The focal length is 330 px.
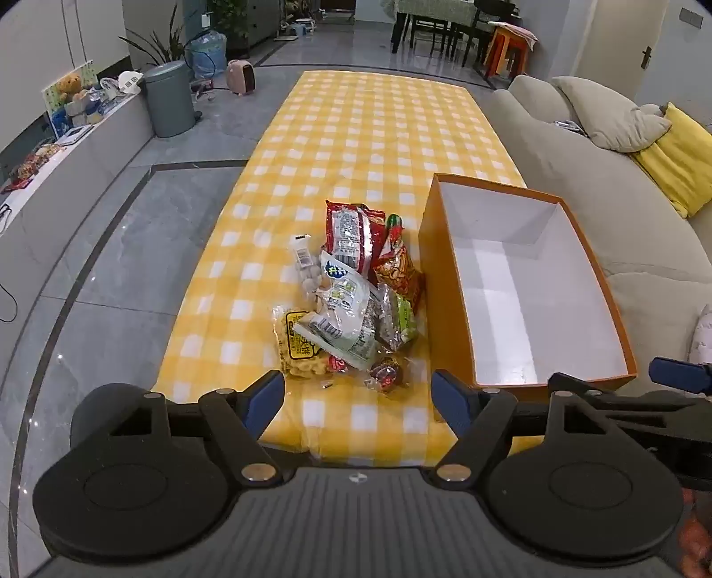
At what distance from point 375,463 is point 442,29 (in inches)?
158.87

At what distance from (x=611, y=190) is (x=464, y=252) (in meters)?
0.625

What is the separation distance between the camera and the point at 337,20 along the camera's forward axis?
3.681 meters

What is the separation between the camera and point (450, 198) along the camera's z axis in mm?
432

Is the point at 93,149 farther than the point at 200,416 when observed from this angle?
Yes

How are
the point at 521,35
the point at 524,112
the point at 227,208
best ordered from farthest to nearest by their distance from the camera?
the point at 521,35
the point at 524,112
the point at 227,208

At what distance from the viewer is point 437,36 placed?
10.693 feet

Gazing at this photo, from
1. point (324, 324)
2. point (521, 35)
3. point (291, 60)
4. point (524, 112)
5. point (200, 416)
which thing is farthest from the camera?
point (291, 60)

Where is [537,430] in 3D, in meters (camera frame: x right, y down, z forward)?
(0.054, 0.040, 0.082)

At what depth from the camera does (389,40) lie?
3057 mm

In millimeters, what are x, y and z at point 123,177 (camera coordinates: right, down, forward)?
(-1116, -570, 1222)

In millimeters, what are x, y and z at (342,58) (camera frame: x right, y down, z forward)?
(-125, -2113, 2389)

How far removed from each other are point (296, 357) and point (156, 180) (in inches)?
51.95

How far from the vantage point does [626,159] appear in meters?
0.824

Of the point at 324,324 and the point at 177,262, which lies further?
the point at 177,262

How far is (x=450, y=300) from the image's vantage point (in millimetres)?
321

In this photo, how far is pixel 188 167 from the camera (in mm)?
1253

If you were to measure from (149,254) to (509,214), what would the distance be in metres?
1.054

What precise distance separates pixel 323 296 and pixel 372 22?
514.5cm

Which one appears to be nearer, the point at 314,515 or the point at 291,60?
the point at 314,515

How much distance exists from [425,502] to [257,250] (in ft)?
1.464

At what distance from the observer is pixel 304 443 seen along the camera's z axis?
1.043ft

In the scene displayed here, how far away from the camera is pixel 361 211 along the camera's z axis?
44.6 centimetres
